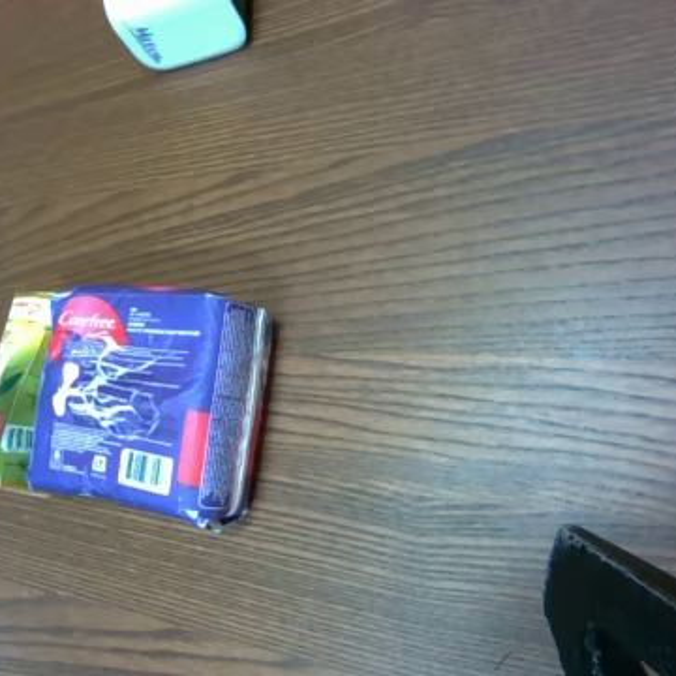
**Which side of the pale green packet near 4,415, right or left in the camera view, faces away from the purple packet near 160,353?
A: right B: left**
B

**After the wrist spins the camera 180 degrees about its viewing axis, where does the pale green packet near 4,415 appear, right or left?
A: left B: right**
B

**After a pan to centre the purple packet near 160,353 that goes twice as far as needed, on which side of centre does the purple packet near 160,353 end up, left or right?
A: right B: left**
A

